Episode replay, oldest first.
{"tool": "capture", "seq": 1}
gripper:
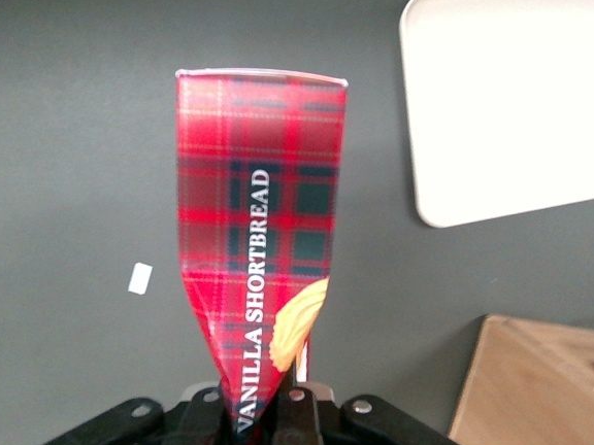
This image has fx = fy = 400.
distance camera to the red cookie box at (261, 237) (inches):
3.9
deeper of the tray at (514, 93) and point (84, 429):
tray at (514, 93)
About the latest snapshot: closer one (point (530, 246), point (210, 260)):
point (210, 260)
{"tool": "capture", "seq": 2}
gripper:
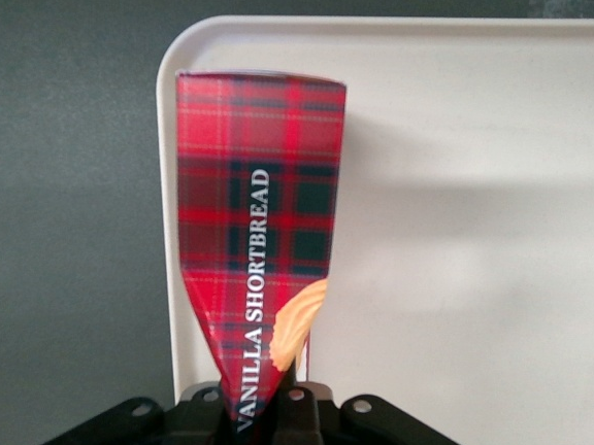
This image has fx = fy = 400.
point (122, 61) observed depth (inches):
7.6
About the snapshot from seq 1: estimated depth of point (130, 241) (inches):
18.1
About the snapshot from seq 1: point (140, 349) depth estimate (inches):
19.3
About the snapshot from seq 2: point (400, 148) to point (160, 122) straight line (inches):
4.7
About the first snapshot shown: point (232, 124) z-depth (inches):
3.7
